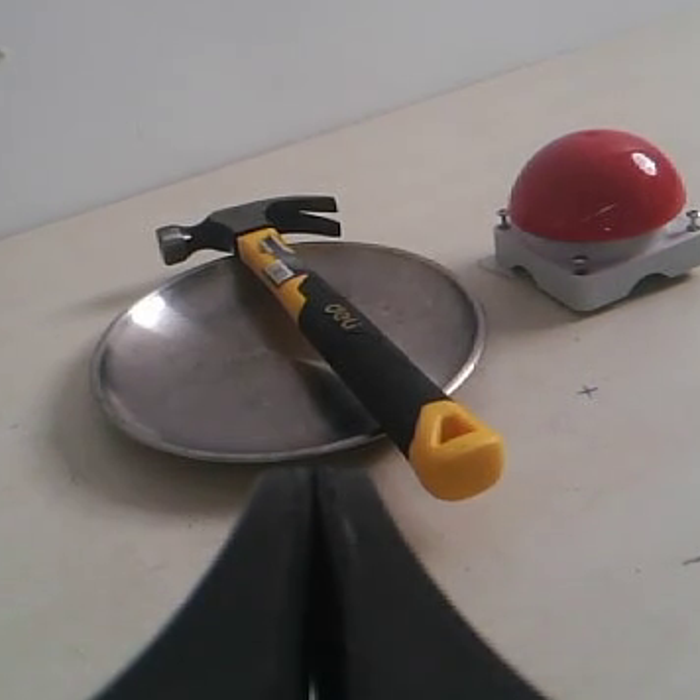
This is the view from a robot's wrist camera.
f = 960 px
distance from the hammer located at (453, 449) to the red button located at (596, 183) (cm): 21.0
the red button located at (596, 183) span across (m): 0.088
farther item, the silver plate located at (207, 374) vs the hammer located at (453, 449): silver plate
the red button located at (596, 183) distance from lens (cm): 50.7
